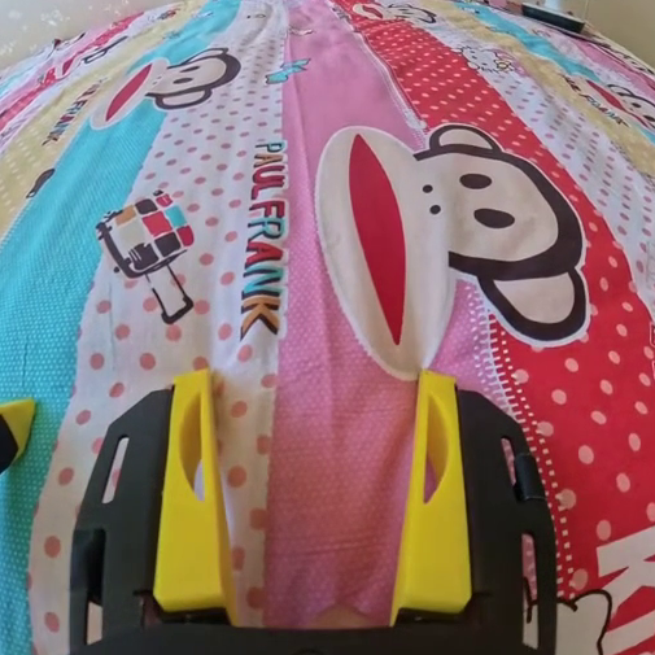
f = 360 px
Q1. Compute the depth of point (431, 359) in camera coordinates. In mm, please. Roughly is fine.
A1. Point (431, 359) sits about 154 millimeters away.

Q2. Point (489, 245) — depth (mm)? Roughly is fine.
A2. Depth: 197 millimeters.

Q3. What distance separates point (554, 358) from the camera (mm)? Roughly is fine.
A3. Estimated at 154 millimeters.

Q4. Would you say point (250, 380) sits under 60 millimeters away from the camera? (Y/N)
A4. N.

